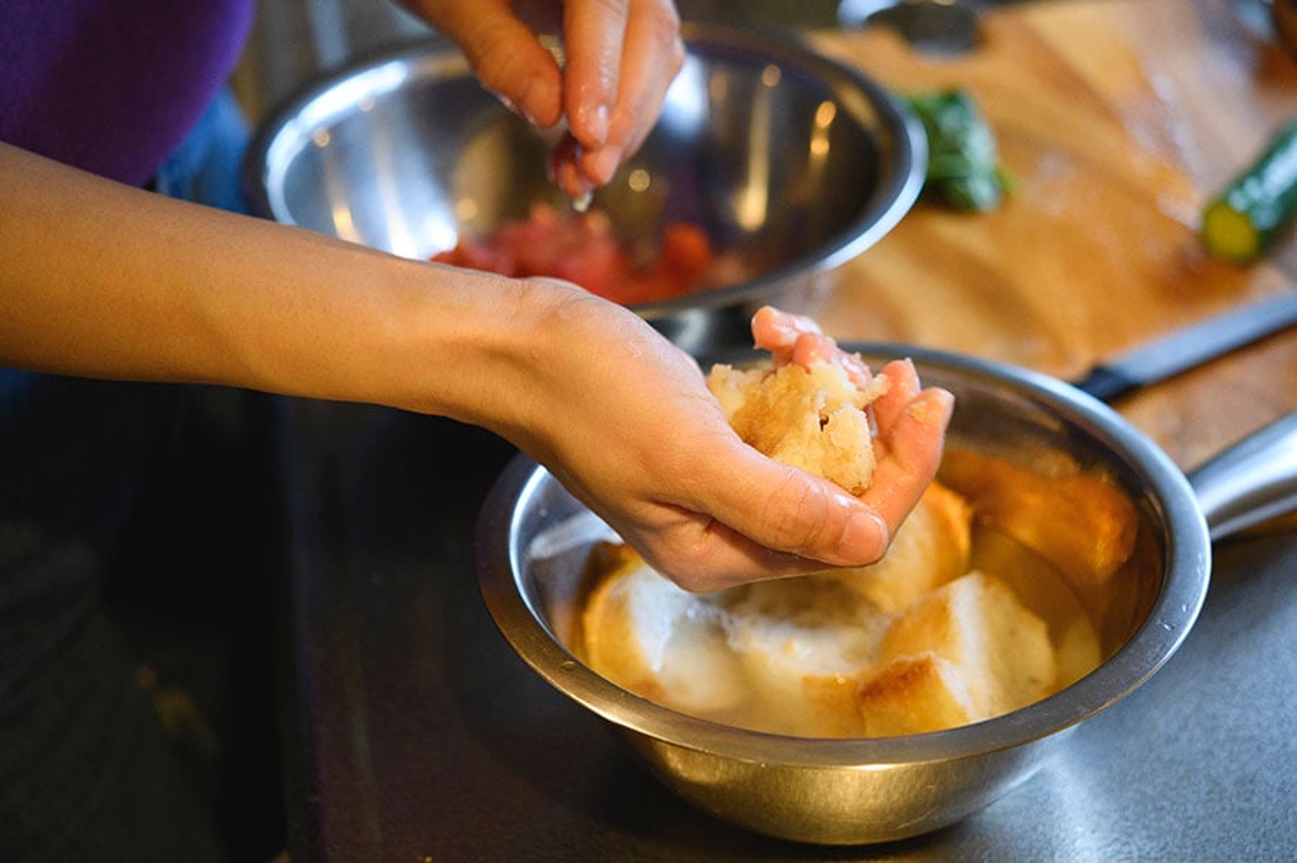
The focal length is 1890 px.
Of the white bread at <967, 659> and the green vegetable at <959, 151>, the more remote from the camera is the green vegetable.
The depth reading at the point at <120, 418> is seven hundred thirty-three millimetres.
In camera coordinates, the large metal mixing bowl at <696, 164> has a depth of eight hundred thirty-two millimetres.
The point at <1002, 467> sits six hundred thirteen millimetres from the camera.
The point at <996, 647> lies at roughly five hundred sixty-nine millimetres from the camera.
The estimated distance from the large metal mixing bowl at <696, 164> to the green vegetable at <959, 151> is one hundred fourteen millimetres.
